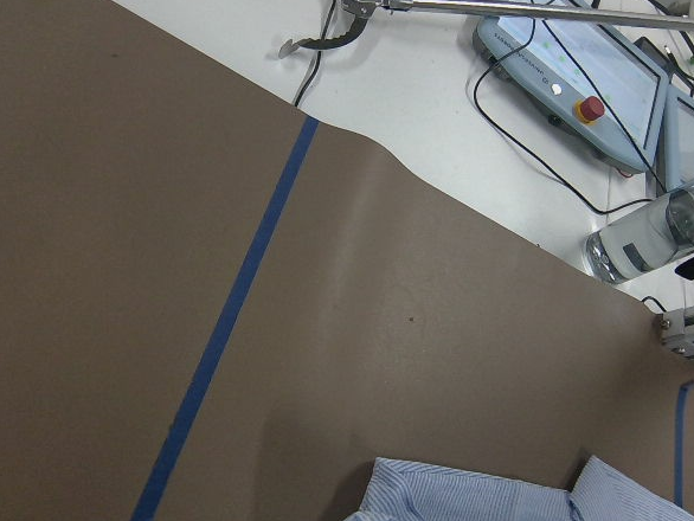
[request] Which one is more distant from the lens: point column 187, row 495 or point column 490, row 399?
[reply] point column 490, row 399
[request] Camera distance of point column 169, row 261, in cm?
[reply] 33.0
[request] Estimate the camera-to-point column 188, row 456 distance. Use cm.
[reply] 29.9
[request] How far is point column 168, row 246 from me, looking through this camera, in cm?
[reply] 33.3
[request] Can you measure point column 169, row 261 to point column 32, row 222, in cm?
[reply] 7.5
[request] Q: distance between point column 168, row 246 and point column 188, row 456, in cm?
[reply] 12.1
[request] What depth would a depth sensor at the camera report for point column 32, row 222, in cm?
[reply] 30.4
